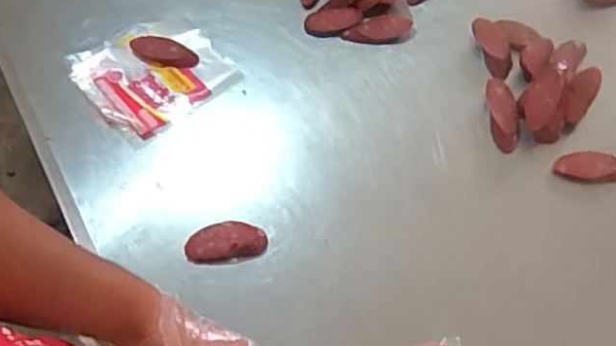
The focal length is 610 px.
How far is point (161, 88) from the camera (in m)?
0.833
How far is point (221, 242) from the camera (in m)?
0.699
